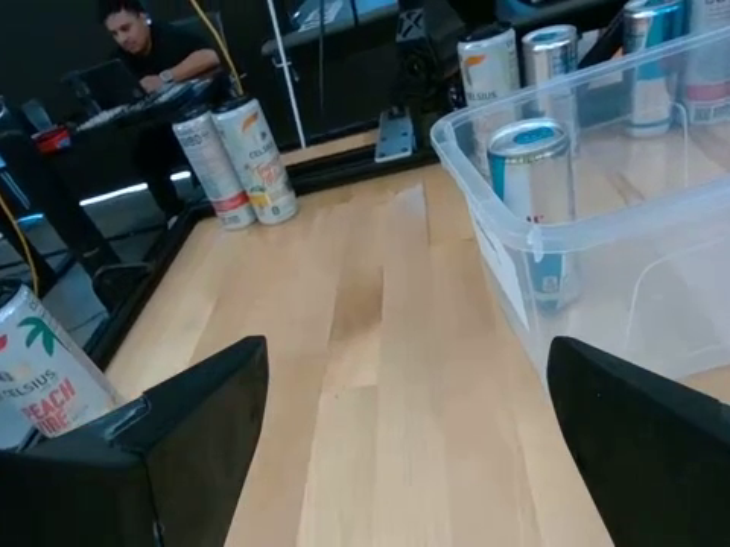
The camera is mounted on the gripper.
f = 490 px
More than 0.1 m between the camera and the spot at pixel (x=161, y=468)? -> no
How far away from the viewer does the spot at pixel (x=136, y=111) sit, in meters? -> about 1.85 m
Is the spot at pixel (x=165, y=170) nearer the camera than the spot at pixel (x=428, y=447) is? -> no
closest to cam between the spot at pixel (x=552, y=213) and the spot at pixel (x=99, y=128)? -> the spot at pixel (x=552, y=213)
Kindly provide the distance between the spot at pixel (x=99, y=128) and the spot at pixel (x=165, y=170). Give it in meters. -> about 0.75 m
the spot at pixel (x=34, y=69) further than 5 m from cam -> no
